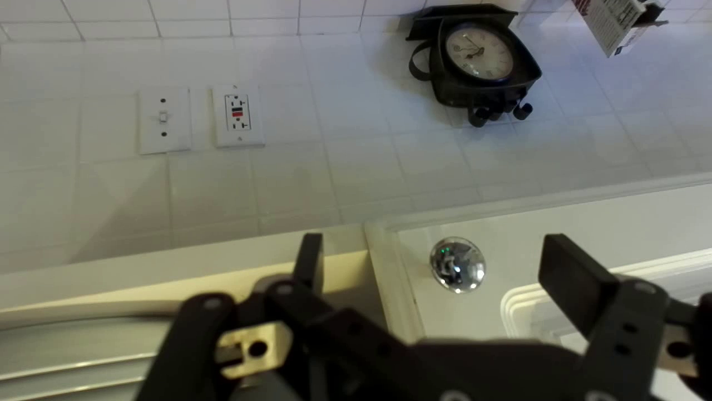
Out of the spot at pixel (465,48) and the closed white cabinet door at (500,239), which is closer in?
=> The closed white cabinet door at (500,239).
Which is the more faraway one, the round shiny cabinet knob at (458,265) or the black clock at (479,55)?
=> The black clock.
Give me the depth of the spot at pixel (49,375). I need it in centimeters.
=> Approximately 21 cm.
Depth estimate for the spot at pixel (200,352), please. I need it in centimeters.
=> Approximately 9 cm.
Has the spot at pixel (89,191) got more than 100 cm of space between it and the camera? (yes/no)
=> No.
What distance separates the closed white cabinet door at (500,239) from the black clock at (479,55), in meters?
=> Approximately 0.55 m.
